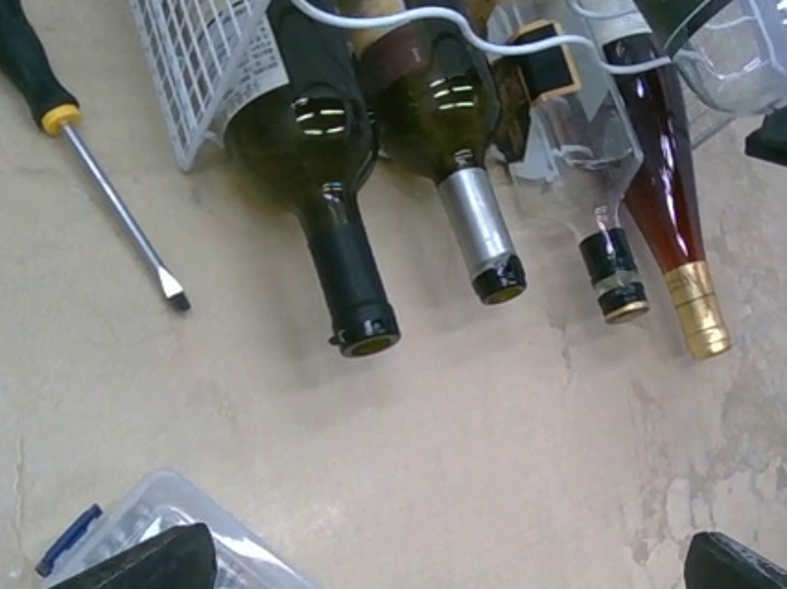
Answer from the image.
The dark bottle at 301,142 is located 27.1 cm from the end effector's fingertips.
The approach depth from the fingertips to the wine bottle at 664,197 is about 38.8 cm.
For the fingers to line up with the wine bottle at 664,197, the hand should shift 12.7 cm to the right.
